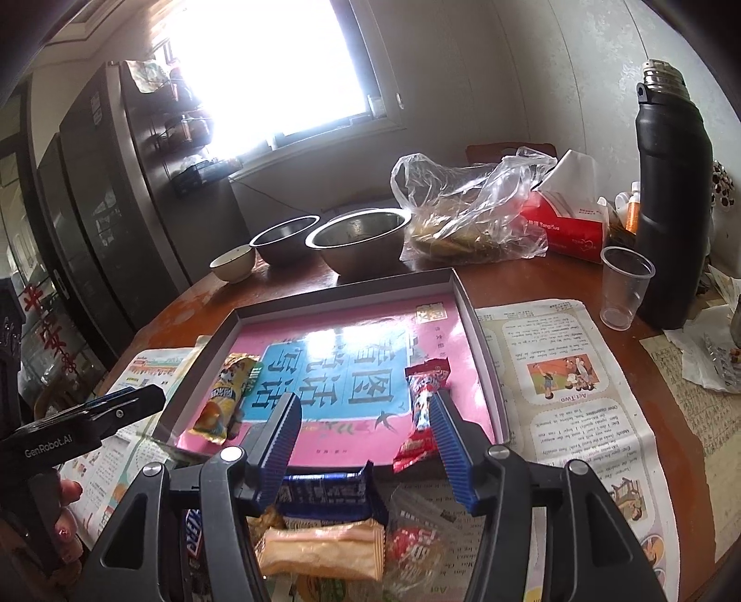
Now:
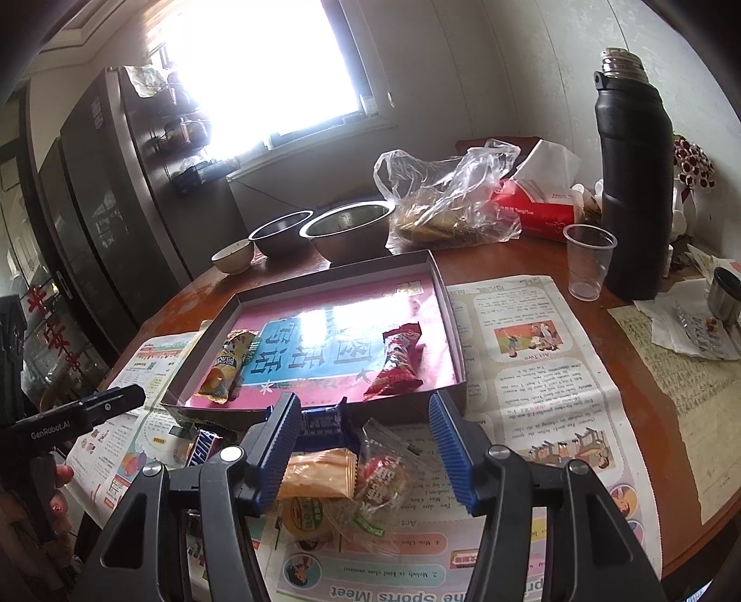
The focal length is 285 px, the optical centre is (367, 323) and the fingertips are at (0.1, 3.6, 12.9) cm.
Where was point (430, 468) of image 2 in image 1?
[462, 531]
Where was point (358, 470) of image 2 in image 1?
[386, 545]
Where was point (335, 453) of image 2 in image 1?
[360, 528]
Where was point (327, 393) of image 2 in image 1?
[342, 441]
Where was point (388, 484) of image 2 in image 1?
[422, 563]
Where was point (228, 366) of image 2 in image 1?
[226, 399]
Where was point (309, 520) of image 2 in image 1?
[329, 594]
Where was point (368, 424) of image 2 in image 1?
[397, 491]
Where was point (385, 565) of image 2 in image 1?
out of view
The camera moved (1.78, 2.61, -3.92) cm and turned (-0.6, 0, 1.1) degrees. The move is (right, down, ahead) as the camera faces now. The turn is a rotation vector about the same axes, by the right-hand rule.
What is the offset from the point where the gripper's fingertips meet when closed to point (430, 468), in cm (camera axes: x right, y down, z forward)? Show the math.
Same point in image 1: (462, 531)
Lens distortion: too large to triangulate
Depth ≈ 17.7 cm
Right of the camera ≈ 4.4 cm
Down from the camera ≈ 10.1 cm
From the fingertips = (right, down, depth) - fingertips = (4.4, 10.1, 17.7) - (0.1, 3.6, 12.9) = (4.3, 6.5, 4.8) cm
Between the fingers? no
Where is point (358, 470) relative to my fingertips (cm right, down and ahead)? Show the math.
Same point in image 1: (386, 545)
Lens distortion: too large to triangulate
Depth ≈ 15.4 cm
Right of the camera ≈ -0.6 cm
Down from the camera ≈ 8.7 cm
From the fingertips = (right, down, depth) - fingertips = (-0.6, 8.7, 15.4) - (0.1, 3.6, 12.9) = (-0.7, 5.1, 2.5) cm
Between the fingers? no
